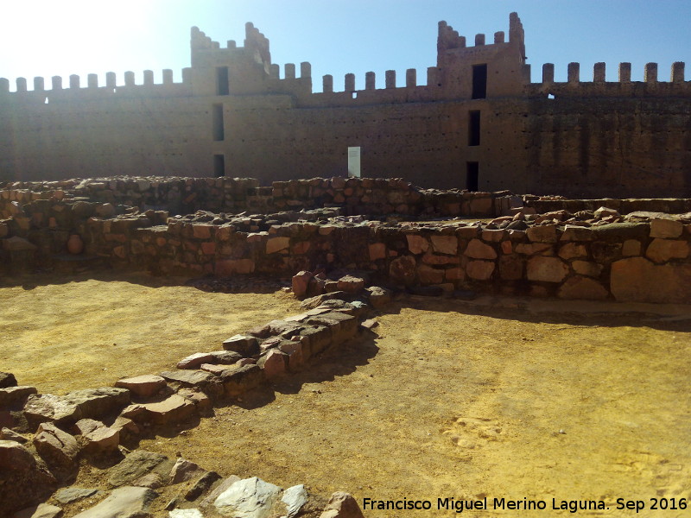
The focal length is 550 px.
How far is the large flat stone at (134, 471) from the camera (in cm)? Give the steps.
Opposite edges: (109, 483), (162, 454)
Actual size: about 32.7 cm
Apparent size = sqrt((162 - 109)^2 + (483 - 454)^2) = 60 px
Distance = focal length * actual size / apparent size = 550 * 32.7 / 60 = 299.8 cm
